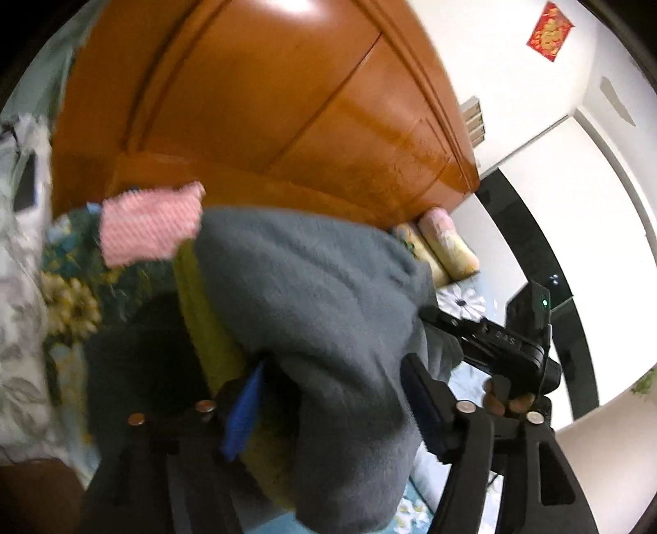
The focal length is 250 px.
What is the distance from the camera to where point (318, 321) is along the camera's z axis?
0.109 metres

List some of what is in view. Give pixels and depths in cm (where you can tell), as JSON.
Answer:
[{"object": "dark garment", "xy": [144, 362]}, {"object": "folded grey sweater", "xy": [320, 308], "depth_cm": 11.6}, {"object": "pink knit", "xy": [152, 230], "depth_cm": 32.4}, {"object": "mustard knit", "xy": [205, 312]}]

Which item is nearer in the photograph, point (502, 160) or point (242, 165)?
point (242, 165)

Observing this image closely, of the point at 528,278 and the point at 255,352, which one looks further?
the point at 528,278

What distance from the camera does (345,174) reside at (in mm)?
607

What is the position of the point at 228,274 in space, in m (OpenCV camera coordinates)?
(-0.049, -0.007, 0.113)

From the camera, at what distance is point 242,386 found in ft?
0.275

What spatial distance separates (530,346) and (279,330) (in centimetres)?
21.0

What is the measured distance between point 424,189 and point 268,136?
745mm

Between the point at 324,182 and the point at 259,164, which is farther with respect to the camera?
the point at 324,182

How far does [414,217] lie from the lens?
1.149 m

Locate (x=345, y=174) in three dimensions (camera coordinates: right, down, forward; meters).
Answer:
(0.035, -0.293, 0.607)

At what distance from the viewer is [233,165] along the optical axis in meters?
0.404

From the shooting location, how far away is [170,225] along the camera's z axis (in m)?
0.346

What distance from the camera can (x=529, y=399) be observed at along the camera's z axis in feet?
0.576

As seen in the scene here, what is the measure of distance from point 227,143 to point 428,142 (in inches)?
23.70

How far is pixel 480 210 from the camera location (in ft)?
5.292

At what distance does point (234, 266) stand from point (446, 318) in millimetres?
198
